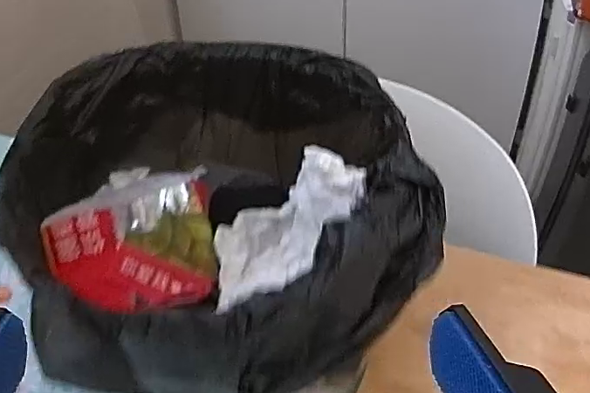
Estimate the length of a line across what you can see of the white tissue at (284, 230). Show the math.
True size ≈ 10.7 cm
Opposite edges: (218, 291), (354, 167)
Size in pixels = √((354 - 218)² + (291 - 167)²) = 184 px
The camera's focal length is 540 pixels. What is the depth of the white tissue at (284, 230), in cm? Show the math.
Distance = focal length · true size / size in pixels = 540 · 10.7 / 184 = 31.4 cm
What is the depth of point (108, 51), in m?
1.021
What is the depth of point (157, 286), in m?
0.327
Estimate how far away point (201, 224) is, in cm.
33.3
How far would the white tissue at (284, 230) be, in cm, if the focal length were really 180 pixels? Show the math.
Distance = focal length · true size / size in pixels = 180 · 10.7 / 184 = 10.5 cm
